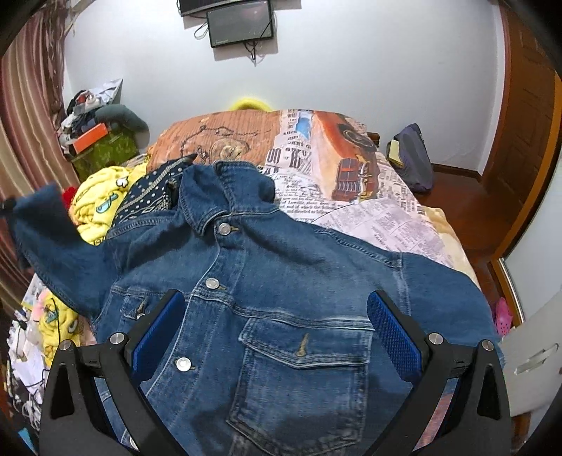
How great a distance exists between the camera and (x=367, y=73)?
1.04 metres

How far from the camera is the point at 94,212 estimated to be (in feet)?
1.42

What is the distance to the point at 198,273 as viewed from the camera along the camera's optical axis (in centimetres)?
27.0

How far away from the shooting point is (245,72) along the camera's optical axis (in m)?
1.13

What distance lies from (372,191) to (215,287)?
0.39m

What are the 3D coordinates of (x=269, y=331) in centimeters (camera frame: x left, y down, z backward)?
(0.4, 10.1, -20.5)

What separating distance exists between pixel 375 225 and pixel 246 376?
301mm

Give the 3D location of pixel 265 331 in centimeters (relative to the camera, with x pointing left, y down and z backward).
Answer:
(0.9, 10.2, -20.5)

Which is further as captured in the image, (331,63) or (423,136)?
(423,136)

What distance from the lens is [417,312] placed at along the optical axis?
0.20 m

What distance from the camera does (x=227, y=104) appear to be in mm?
1297

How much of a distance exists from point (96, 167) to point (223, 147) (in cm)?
128.0

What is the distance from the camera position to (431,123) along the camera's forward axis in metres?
1.18

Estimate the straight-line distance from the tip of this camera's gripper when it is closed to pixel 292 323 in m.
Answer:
0.10

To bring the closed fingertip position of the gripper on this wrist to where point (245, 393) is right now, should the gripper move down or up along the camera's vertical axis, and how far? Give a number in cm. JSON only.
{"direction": "down", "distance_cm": 10.7}

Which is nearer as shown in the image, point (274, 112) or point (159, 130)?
point (274, 112)

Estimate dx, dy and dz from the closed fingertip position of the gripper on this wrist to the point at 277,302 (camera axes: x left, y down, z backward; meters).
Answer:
(-0.003, 0.043, -0.105)

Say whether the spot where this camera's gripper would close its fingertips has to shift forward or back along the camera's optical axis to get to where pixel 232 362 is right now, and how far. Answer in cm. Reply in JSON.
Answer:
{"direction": "forward", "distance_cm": 5.1}

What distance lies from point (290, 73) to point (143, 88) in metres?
1.11

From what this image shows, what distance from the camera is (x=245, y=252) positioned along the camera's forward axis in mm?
288

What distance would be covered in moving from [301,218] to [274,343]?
21.1 cm

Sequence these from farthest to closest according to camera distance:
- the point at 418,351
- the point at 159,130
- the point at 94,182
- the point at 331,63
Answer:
the point at 159,130 → the point at 331,63 → the point at 94,182 → the point at 418,351

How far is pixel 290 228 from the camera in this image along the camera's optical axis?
291 millimetres

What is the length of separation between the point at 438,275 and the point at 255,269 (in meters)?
0.26

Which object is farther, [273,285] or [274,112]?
[274,112]

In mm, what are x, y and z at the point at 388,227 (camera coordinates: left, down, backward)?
(-193, -7, -331)

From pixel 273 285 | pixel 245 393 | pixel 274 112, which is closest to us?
pixel 245 393
